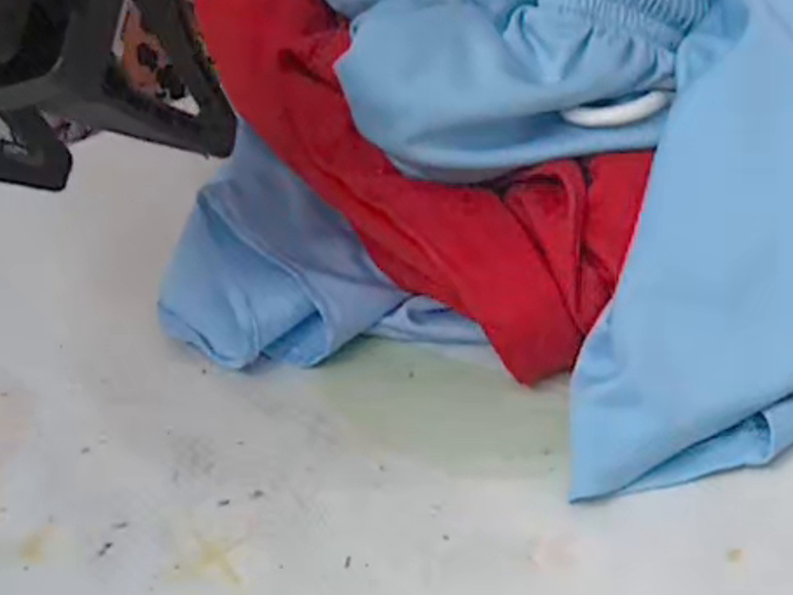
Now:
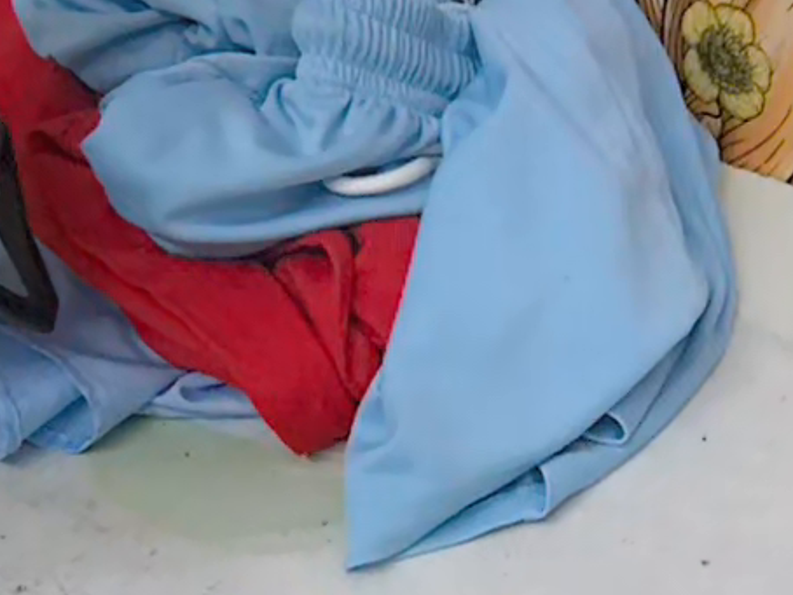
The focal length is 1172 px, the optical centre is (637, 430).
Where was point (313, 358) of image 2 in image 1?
[543, 288]
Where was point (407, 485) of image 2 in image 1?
[632, 421]
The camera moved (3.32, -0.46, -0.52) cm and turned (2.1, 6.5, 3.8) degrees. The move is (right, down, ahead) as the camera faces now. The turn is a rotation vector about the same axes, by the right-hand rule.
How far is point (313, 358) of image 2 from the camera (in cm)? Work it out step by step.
Match in image 1: (543, 288)
Lens distortion: small, but non-square pixels can throw off triangulation
Depth by eye: about 43.6 cm
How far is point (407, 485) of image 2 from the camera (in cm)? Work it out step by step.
Match in image 1: (632, 421)
Lens distortion: small
With the camera's turn undone = (632, 421) rotated by (-2.1, -6.5, -3.8) degrees = (499, 469)
Shift in x = 499 - 407 = 92 px
Pixels from centre = 499 - 637 = -138 px
Depth = (focal length * move right - pixels from centre * move ahead) / shift = (1172 * 3.32 - (-138) * (-0.52)) / 92 = (3891.04 - 71.76) / 92 = 3819.28 / 92 = 41.5 cm
